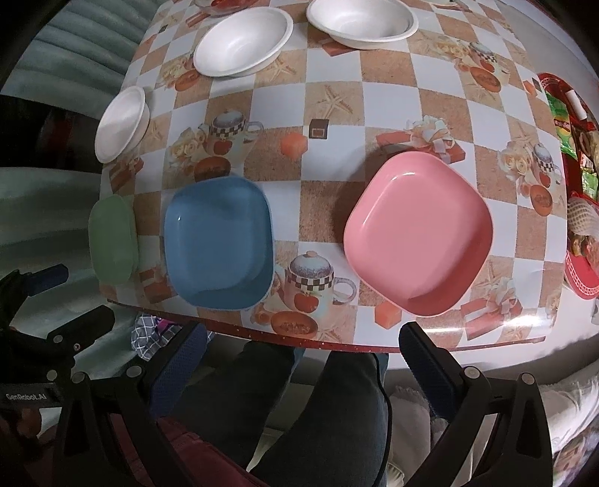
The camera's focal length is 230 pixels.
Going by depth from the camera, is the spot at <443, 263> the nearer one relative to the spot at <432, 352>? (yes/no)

No.

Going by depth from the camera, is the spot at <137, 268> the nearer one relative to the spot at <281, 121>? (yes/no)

No.

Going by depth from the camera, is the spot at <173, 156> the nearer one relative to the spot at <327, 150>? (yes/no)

No.

